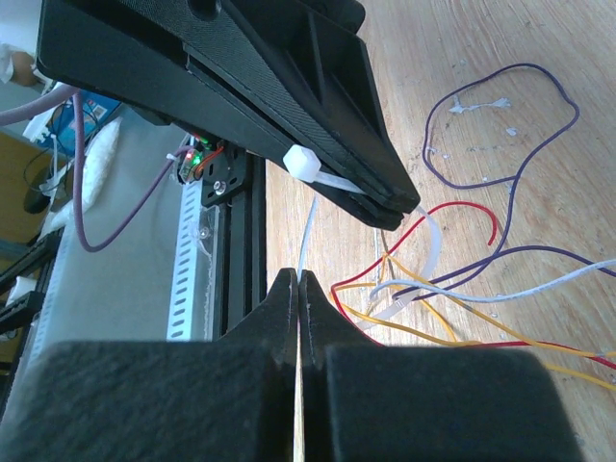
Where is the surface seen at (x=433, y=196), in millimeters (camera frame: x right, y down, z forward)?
(82, -24, 252)

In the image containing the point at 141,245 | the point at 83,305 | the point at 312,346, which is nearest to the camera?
the point at 312,346

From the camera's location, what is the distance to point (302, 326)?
3.56 inches

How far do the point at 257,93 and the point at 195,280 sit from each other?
0.300m

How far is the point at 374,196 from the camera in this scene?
10.5cm

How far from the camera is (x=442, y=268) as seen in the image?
230 millimetres

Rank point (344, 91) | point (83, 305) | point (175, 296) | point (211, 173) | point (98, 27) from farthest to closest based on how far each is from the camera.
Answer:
point (83, 305) > point (211, 173) > point (175, 296) > point (344, 91) > point (98, 27)

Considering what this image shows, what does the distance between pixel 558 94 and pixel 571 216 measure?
7.9cm

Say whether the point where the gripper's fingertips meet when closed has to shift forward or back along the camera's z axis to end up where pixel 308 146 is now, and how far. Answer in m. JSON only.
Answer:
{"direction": "back", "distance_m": 0.040}

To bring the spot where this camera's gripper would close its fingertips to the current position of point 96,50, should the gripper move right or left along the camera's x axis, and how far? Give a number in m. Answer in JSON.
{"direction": "left", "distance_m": 0.059}

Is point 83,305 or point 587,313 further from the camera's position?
point 83,305

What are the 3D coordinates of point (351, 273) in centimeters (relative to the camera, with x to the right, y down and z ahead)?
(3.0, 2.9, 27.1)

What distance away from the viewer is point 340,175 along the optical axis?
0.356 ft

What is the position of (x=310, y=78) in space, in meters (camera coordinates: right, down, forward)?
(0.000, -0.048, 0.118)

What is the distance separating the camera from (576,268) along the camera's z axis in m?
0.188

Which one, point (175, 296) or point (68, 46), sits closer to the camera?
point (68, 46)

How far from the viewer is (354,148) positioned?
104 millimetres

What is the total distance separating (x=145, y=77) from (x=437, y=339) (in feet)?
0.633

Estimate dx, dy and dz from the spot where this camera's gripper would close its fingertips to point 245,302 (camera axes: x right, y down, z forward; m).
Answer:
(-0.050, 0.042, 0.181)

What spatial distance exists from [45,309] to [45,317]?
18 millimetres

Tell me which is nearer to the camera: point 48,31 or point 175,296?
point 48,31

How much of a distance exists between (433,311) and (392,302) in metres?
0.029

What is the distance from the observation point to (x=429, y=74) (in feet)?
0.953

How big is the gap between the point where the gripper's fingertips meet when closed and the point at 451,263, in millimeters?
121

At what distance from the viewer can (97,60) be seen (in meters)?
0.115

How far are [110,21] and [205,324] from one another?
27.7cm

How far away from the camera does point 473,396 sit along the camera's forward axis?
0.031m
